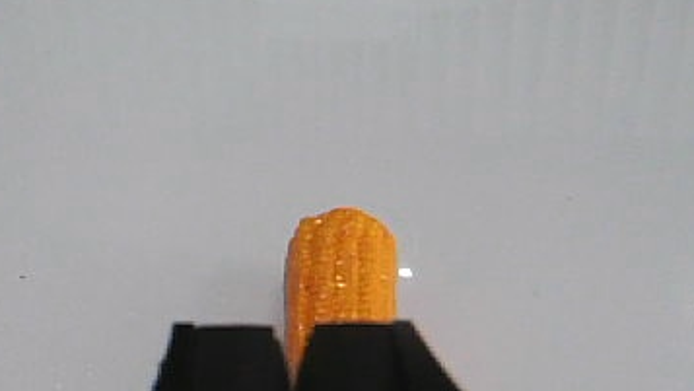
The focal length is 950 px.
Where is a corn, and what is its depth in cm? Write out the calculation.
Location: (343, 251)
Opposite edges: (286, 292), (393, 292)
Span in the image = 393 - 286 = 107 px
True span ~ 4.0 cm
Depth = focal length * true span / span in the image = 950 * 4.0 / 107 = 35.5 cm
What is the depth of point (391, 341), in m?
0.113
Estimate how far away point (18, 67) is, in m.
0.656
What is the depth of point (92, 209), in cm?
48.9
